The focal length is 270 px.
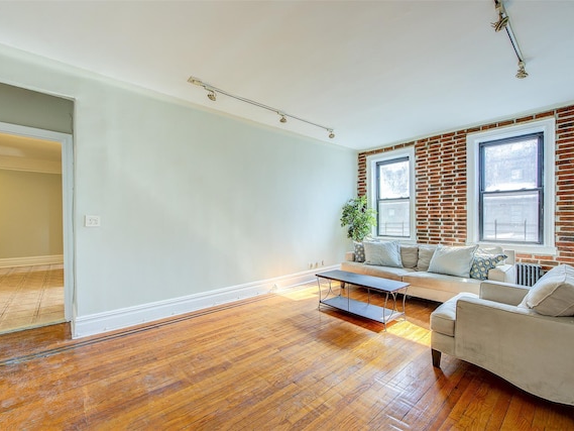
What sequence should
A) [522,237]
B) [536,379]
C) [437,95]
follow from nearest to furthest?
[536,379], [437,95], [522,237]

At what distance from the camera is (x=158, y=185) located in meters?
3.09

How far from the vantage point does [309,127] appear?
427cm

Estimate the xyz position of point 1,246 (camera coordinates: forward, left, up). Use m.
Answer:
(5.97, 6.47, -0.71)

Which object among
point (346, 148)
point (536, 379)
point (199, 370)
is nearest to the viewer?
point (536, 379)

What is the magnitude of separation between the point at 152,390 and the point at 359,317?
2262mm

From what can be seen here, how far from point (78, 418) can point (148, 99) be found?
2.94m

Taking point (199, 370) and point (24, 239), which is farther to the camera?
point (24, 239)

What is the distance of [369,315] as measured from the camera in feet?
10.0

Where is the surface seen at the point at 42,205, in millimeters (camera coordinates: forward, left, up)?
(6551, 6057, 251)

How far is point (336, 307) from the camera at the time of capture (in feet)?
10.8

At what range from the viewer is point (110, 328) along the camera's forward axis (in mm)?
2781

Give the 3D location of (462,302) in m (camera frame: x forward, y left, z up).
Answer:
(2.02, -1.31, -0.65)

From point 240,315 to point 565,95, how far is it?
15.1 feet

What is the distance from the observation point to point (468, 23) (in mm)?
1978

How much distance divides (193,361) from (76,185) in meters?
2.04

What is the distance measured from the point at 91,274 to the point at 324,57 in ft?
10.0

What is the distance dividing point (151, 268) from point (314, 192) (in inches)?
117

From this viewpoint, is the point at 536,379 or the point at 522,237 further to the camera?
the point at 522,237

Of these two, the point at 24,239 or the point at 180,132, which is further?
the point at 24,239

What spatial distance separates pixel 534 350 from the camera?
1.72 meters

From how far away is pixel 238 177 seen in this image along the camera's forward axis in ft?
12.6

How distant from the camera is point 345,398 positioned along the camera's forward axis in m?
1.79
